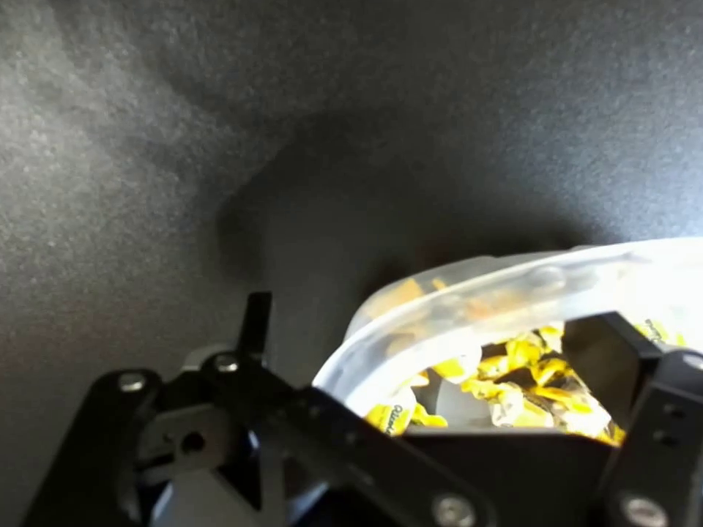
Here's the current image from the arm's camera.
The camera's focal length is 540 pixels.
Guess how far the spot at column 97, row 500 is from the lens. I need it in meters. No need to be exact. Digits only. 0.08
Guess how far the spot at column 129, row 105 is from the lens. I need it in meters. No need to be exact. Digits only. 0.14
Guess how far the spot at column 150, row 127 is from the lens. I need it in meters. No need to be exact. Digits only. 0.14
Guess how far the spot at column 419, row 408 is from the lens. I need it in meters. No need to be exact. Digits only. 0.21
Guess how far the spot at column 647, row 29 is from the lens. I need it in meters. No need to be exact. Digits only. 0.16
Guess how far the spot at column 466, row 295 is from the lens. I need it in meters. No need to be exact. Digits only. 0.16
